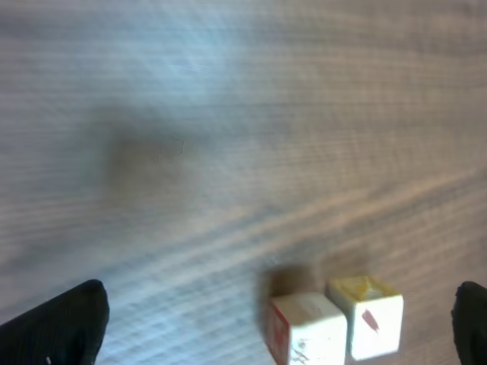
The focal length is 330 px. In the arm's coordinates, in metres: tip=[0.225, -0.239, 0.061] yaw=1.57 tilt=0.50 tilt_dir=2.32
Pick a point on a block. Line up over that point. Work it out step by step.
Block: at (305, 319)
Spot straight below the gripper: (218, 233)
Error right in the picture ≈ 0.036 m
Error up in the picture ≈ -0.039 m
Picture right, in the arm's axes = (cos(yaw), sin(yaw)) = (cos(1.57), sin(1.57)) = (0.001, 1.000)
Picture up, in the arm's axes = (-sin(yaw), cos(yaw)) = (-1.000, 0.001)
Move = error right * picture right + error up * picture up = 0.036 * (0.001, 1.000) + (-0.039) * (-1.000, 0.001) = (0.039, 0.036) m
New position = tip + move = (0.225, -0.239) + (0.039, 0.036) = (0.264, -0.203) m
Length of the move = sqrt(0.039^2 + 0.036^2) = 0.053 m
Lined up already (within 0.02 m)? 0.053 >= 0.02, so no
